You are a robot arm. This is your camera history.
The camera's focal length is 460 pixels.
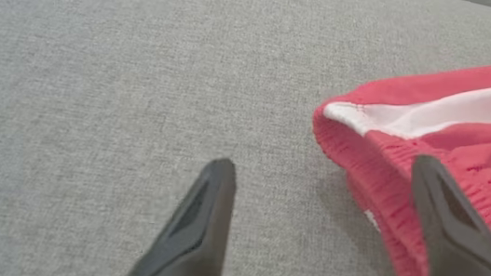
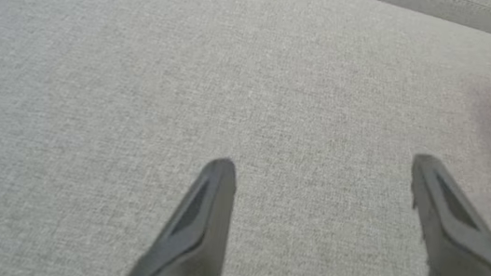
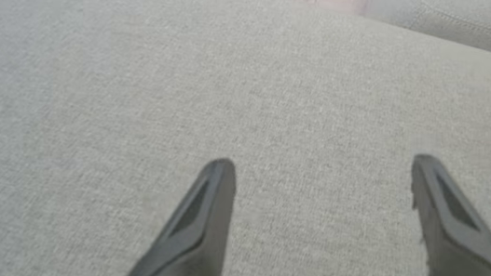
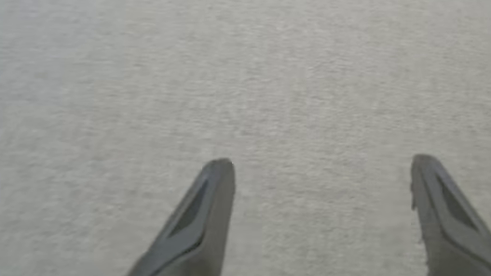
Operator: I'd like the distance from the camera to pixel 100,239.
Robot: About 170 mm
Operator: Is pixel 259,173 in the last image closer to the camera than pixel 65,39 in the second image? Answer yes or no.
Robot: Yes
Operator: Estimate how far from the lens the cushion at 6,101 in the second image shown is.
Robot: About 236 mm
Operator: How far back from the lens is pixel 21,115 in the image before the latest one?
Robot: About 274 mm
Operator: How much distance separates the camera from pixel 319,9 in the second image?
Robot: About 366 mm
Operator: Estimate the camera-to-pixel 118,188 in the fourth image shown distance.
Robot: About 183 mm
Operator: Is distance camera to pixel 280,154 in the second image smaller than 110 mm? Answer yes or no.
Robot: No
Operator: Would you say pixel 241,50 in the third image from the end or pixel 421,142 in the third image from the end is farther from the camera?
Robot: Pixel 241,50 in the third image from the end
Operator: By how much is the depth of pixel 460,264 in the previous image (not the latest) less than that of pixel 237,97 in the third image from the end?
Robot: 187 mm
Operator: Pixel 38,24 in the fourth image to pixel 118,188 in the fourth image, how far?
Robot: About 118 mm
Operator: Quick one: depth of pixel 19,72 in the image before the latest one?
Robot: About 308 mm
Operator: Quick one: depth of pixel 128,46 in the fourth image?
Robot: About 239 mm
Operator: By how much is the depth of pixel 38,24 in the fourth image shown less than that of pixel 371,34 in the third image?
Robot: 171 mm
